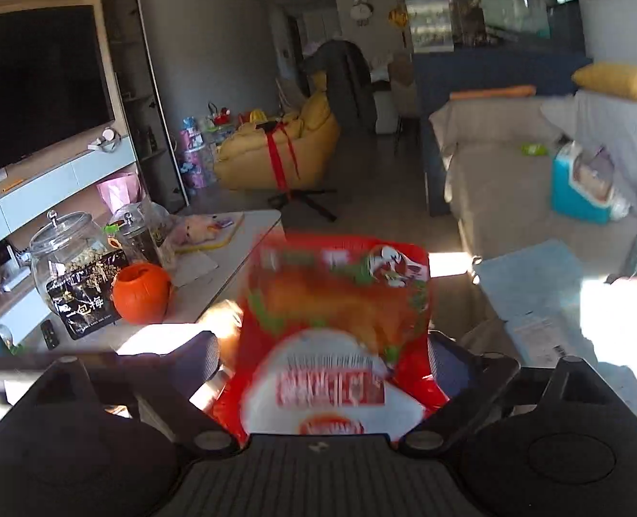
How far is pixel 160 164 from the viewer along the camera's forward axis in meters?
2.681

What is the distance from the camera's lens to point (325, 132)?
1.902m

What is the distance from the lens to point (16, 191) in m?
1.460

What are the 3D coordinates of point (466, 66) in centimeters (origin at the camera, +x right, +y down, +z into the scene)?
(72.2, -93.7, 146.0)

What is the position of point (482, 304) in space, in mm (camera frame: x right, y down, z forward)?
(327, 93, 658)

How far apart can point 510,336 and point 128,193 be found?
95.53 inches

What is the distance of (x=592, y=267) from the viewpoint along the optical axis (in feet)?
1.914

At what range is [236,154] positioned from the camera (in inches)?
72.35

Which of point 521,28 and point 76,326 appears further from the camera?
point 521,28

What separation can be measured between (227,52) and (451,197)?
332.2 centimetres

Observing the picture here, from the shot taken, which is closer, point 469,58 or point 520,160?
point 520,160

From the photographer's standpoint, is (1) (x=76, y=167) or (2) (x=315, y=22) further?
(2) (x=315, y=22)

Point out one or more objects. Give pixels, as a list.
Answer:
- red foil snack pouch [337, 330]

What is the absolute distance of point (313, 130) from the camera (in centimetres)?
186.8

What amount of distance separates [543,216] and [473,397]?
92.0 cm

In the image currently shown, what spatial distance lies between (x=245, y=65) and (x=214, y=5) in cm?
89.5

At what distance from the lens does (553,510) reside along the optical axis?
0.034 meters

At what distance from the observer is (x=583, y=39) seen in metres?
1.211
